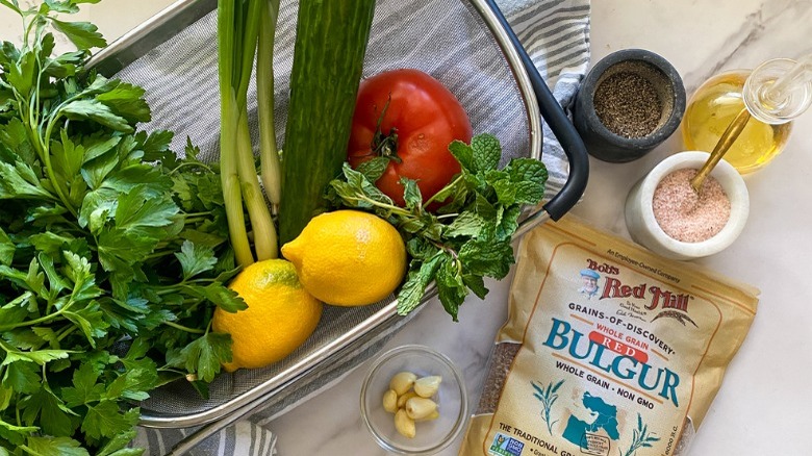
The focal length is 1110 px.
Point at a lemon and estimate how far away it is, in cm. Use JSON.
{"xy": [348, 257], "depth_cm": 63.0}
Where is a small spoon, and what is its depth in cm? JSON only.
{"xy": [721, 147], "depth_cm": 70.4}
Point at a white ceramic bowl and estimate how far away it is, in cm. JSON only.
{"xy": [654, 230], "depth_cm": 71.3}
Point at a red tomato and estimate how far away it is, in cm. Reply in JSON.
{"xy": [412, 130], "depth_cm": 68.5}
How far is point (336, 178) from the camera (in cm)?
67.7
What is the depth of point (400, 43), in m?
0.729
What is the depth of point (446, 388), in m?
0.756
